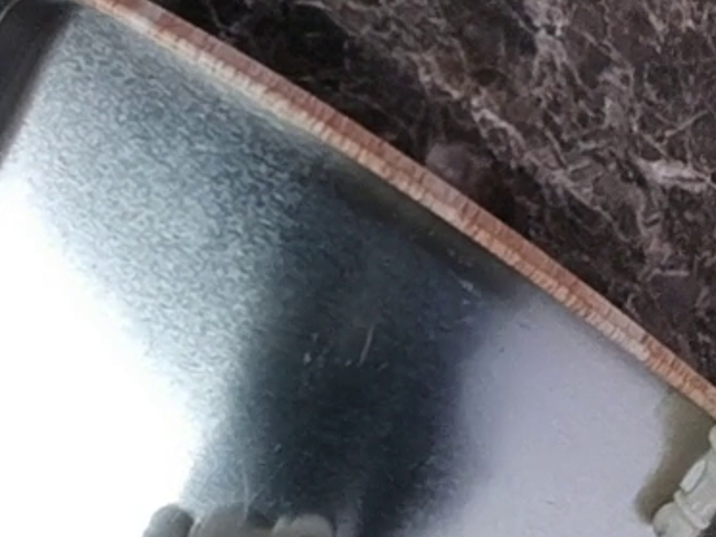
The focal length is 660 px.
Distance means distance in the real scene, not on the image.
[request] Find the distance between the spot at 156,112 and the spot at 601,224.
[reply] About 0.070 metres, straight-line.
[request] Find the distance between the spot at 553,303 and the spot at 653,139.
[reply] About 0.031 metres, straight-line.
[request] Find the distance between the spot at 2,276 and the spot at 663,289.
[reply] About 0.107 metres, straight-line.
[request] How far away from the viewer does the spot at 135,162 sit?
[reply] Maybe 0.093 metres.
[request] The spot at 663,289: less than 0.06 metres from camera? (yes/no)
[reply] No.
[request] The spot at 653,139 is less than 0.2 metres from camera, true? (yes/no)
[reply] Yes.
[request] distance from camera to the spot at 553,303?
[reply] The depth is 0.098 metres.
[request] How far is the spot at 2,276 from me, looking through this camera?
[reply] It's roughly 0.095 metres from the lens.
